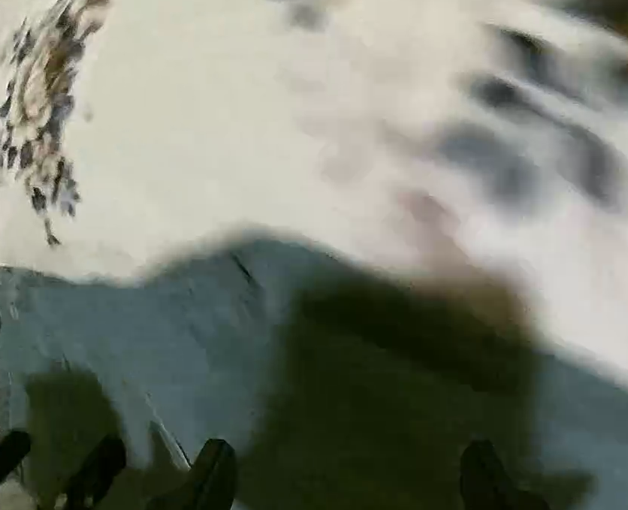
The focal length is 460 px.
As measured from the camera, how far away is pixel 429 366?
160 millimetres

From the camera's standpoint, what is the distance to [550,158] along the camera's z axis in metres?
0.13

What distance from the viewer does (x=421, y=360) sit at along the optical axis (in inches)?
6.34

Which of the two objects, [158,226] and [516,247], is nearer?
[516,247]

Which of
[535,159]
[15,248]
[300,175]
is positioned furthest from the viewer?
[15,248]

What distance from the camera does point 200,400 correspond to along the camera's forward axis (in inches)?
8.65

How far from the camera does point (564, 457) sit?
0.13m

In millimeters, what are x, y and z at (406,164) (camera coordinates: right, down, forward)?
(32, -33, 161)

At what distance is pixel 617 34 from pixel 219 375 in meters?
0.22

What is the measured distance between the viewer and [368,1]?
0.556ft

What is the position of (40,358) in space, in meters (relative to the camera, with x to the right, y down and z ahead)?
(-0.219, 0.073, 0.314)

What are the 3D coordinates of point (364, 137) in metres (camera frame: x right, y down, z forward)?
(0.018, -0.044, 0.170)

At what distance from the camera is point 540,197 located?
0.14 meters

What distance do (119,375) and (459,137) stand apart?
0.23 metres

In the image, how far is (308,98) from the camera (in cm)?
18.3

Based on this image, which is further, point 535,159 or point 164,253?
point 164,253

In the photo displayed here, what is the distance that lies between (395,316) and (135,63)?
8.40 inches

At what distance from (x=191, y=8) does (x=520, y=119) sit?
0.18 metres

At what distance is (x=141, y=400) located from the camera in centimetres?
24.6

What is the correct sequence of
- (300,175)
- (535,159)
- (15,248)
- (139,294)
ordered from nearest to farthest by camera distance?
(535,159) < (300,175) < (139,294) < (15,248)

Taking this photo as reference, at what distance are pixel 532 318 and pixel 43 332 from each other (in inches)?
13.06

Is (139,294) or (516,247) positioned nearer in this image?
(516,247)

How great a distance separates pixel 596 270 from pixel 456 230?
4.9cm
